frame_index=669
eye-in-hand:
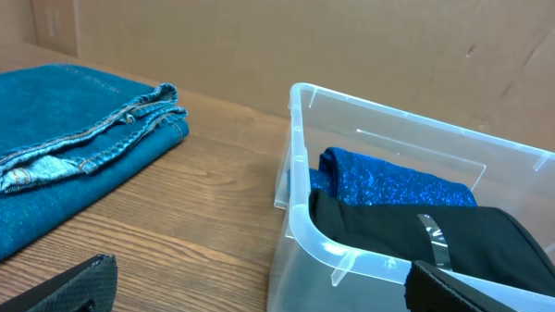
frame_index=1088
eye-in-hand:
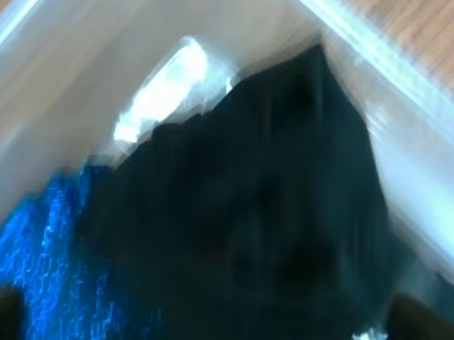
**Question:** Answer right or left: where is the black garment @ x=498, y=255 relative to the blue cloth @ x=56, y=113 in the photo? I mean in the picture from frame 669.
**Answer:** right

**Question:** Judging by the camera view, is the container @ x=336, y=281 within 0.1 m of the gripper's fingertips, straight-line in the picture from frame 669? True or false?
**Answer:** true

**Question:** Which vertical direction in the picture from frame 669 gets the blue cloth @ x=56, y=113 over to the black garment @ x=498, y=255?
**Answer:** down

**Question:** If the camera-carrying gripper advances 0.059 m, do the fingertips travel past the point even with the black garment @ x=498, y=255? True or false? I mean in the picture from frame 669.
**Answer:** false

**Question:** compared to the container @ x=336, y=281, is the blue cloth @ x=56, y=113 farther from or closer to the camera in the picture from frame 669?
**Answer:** farther

